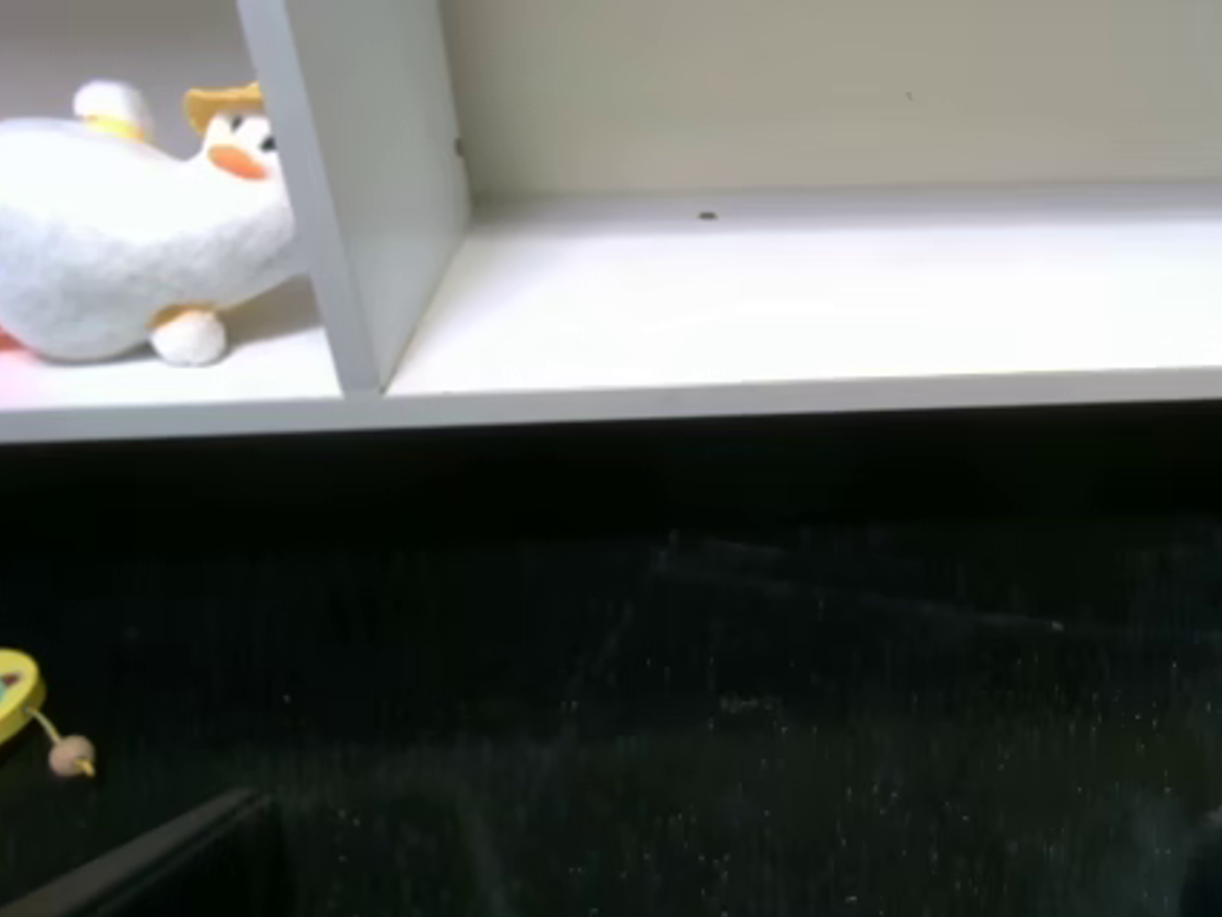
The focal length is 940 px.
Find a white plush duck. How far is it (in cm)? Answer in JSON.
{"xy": [113, 240], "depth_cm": 28.5}
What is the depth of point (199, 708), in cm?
31.2
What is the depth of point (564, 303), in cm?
35.0
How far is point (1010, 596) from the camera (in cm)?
35.5
